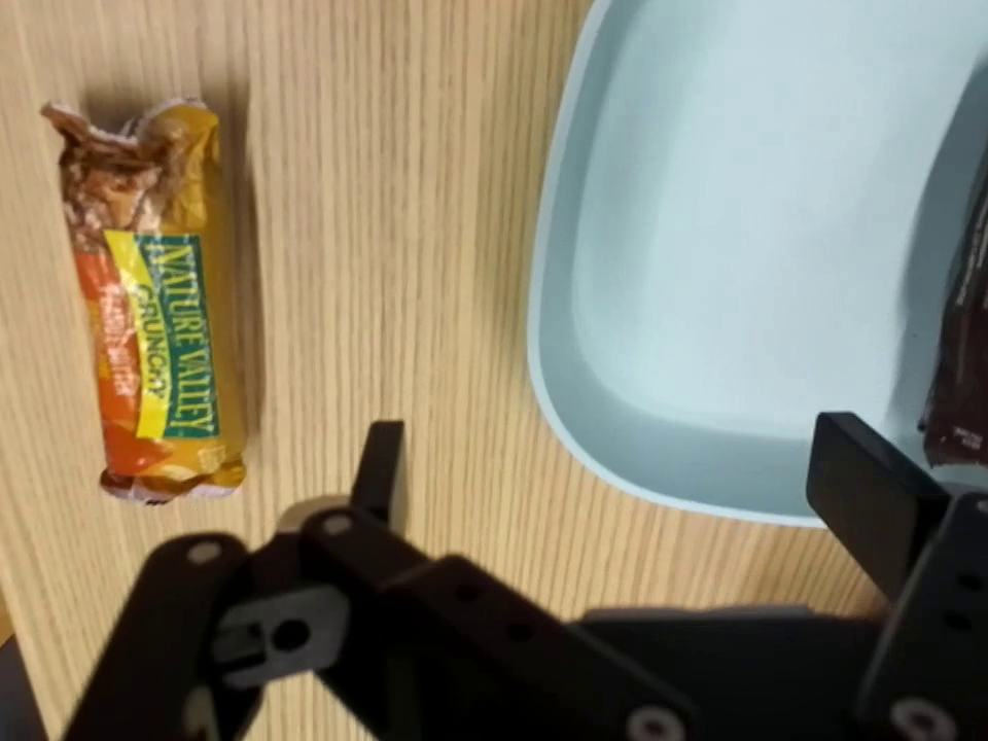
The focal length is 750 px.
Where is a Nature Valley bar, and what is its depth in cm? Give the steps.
Position in the image: (152, 329)
Edge pixels: (131, 120), (191, 491)
Size in the image = sqrt((191 - 131)**2 + (491 - 120)**2) = 376 px
Real size ~ 11.4 cm
Distance = focal length * real size / size in the image = 750 * 11.4 / 376 = 22.7 cm
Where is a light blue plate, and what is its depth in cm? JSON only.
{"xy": [729, 258], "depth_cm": 22.8}
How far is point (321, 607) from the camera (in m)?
0.107
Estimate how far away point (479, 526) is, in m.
0.278
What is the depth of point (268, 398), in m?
0.254
